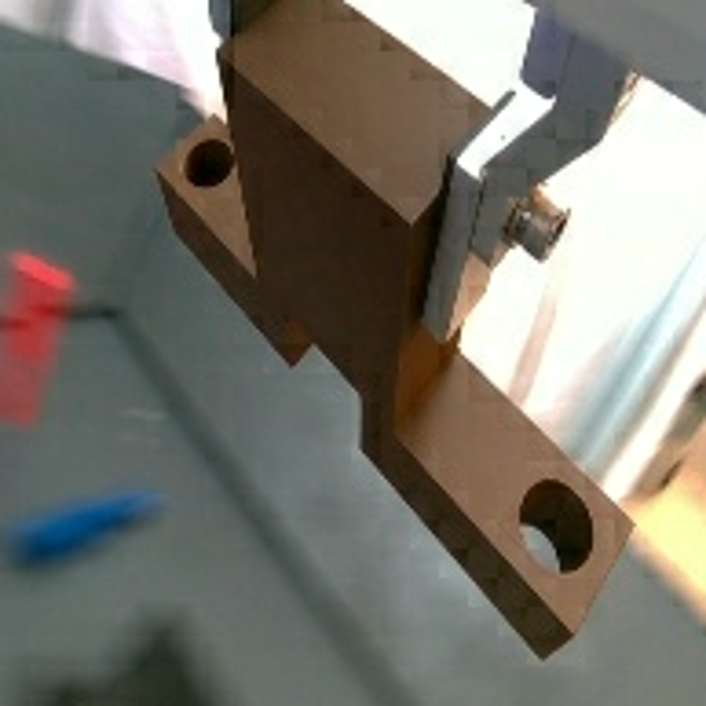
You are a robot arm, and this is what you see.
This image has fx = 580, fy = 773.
[INFO] closer to camera (point (576,576) vs point (89,254)): Point (576,576).
[INFO] point-to-point distance point (162,641)–point (272,623): 109 millimetres.
[INFO] depth reading for point (283,279): 198 millimetres.
[INFO] est. distance point (89,254) to point (100,268): 16 millimetres.
[INFO] point (283,279) to point (342,353) dist: 28 millimetres.
[INFO] point (162,641) z distance from camera: 340 millimetres.
